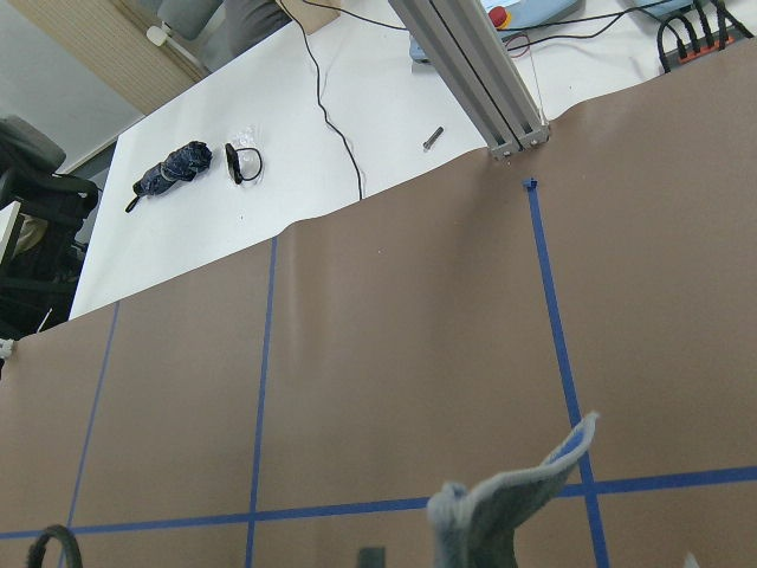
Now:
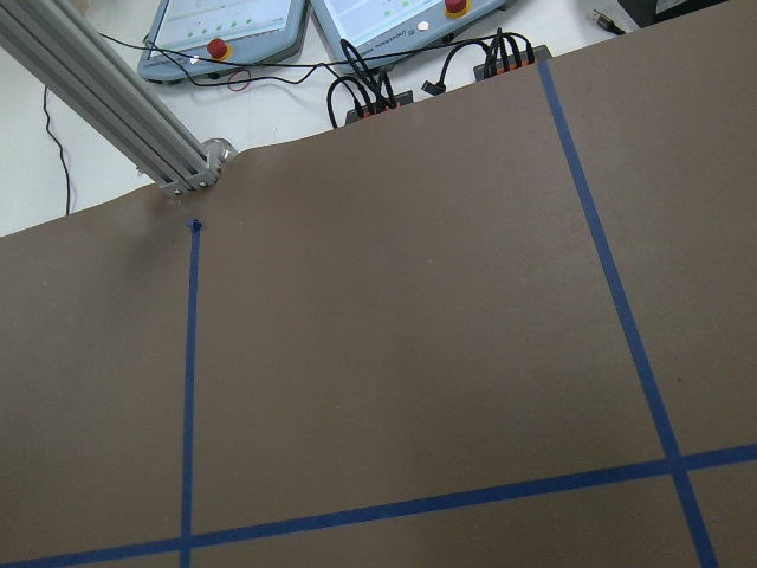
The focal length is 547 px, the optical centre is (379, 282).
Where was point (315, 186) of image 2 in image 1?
[668, 129]
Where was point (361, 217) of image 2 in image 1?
[738, 154]
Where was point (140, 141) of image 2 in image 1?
[490, 103]
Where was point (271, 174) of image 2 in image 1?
[610, 124]
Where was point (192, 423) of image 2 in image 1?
[569, 372]
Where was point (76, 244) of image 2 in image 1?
[403, 214]
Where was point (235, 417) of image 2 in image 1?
[621, 365]
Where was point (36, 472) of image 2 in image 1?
[407, 418]
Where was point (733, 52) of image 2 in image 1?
out of view
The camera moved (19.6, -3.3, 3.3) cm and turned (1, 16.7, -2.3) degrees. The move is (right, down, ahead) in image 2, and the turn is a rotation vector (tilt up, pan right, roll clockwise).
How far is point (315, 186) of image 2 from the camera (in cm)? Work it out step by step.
In image 1: (668, 129)
Lens distortion: small
Without the rotation = (668, 129) rotated by (-1, -16.7, 2.3) degrees = (491, 161)
Parallax in x = 491 - 315 = 176 px
Pixels from centre = 491 - 379 = 112 px
Depth = (focal length · move right - pixels from centre · move ahead) / parallax = (547 · 19.6 - 112 · 3.3) / 176 = (10721.2 - 369.6) / 176 = 10351.6 / 176 = 58.8 cm
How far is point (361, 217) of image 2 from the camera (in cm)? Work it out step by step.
In image 1: (738, 154)
Lens distortion: small
Without the rotation = (738, 154) rotated by (-1, -16.7, 2.3) degrees = (545, 189)
Parallax in x = 545 - 361 = 184 px
Pixels from centre = 545 - 379 = 166 px
Depth = (focal length · move right - pixels from centre · move ahead) / parallax = (547 · 19.6 - 166 · 3.3) / 184 = (10721.2 - 547.8) / 184 = 10173.4 / 184 = 55.3 cm
